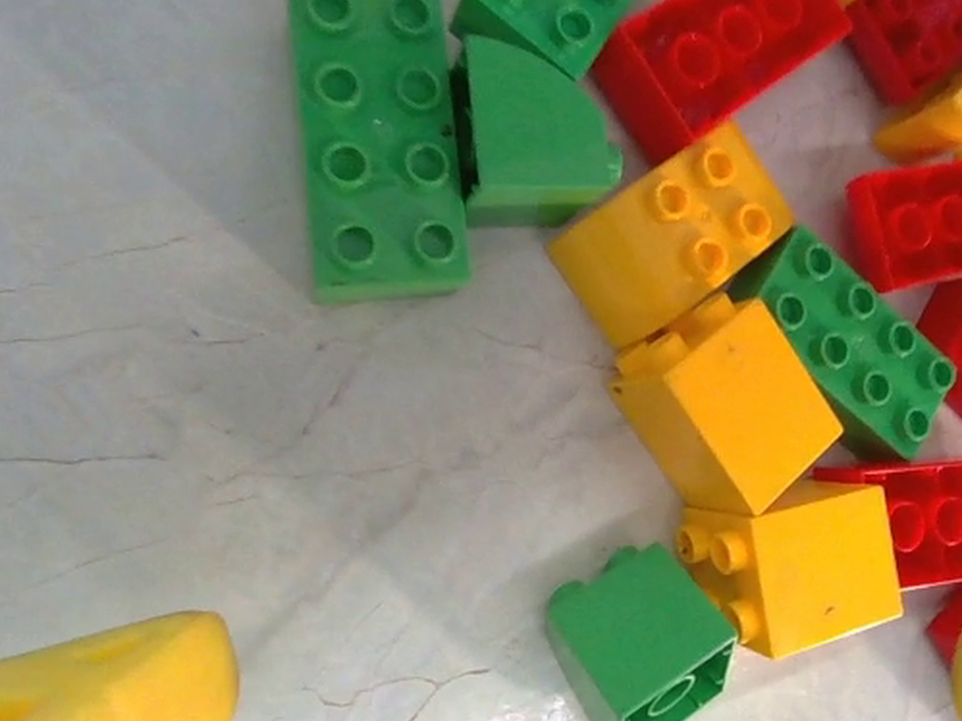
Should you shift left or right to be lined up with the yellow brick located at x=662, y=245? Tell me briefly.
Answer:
For the yellow brick located at x=662, y=245, it's right.
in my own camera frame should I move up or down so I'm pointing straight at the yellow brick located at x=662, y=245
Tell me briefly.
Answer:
The gripper should go up.
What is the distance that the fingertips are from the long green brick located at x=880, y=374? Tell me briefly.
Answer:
13.1 centimetres in a straight line.
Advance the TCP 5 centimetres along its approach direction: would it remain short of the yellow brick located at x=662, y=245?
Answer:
Yes.
